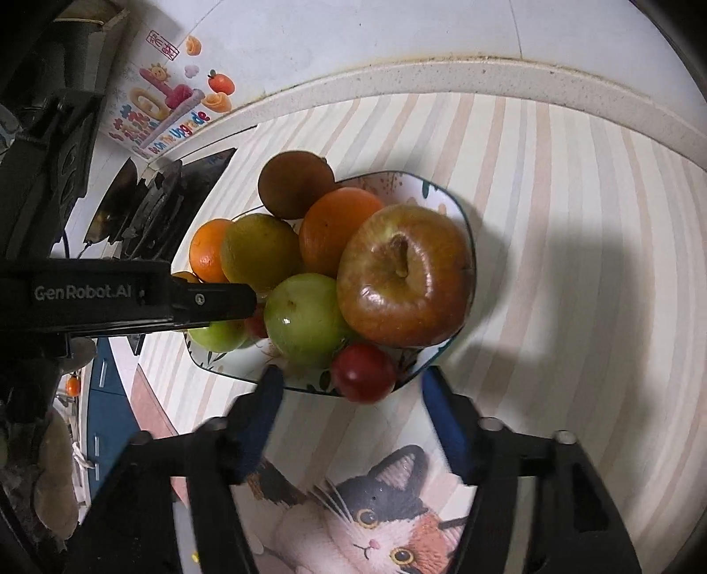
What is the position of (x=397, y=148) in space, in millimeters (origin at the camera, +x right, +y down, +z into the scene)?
(43, -143, 226)

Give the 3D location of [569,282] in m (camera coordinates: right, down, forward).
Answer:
(0.136, -0.011, 0.130)

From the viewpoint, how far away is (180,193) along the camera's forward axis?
413 millimetres

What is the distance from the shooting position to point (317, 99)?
0.309m

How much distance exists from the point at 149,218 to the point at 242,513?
23.09 inches

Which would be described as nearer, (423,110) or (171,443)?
(171,443)

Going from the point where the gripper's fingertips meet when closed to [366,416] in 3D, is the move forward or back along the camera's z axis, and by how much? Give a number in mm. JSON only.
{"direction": "forward", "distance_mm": 36}

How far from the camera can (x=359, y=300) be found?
0.113 metres

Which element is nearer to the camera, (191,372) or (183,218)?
(191,372)

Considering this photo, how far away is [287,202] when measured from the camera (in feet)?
0.566

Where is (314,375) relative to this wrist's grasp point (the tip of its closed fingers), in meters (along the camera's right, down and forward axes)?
(-0.025, 0.011, 0.039)

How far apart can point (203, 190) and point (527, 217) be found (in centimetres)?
47.5

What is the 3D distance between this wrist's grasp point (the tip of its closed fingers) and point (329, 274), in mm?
61

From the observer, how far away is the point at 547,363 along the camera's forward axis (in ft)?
0.410

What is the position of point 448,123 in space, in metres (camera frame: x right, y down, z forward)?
(0.093, -0.170, 0.209)

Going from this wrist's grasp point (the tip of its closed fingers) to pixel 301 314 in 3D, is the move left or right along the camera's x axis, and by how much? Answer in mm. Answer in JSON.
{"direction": "left", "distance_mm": 25}

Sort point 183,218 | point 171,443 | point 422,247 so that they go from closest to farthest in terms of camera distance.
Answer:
point 171,443 < point 422,247 < point 183,218

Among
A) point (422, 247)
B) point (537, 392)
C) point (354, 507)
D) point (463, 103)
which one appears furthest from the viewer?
point (463, 103)

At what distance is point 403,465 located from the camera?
0.144 meters

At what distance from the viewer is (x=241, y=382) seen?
22.3 centimetres

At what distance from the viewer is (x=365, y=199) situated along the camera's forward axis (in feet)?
0.502

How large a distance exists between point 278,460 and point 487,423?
17.0 centimetres

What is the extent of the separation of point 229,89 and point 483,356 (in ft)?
1.727

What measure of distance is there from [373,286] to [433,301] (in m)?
0.025

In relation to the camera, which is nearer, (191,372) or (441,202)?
(441,202)

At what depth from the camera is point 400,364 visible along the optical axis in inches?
5.67

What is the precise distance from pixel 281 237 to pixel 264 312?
6.2 cm
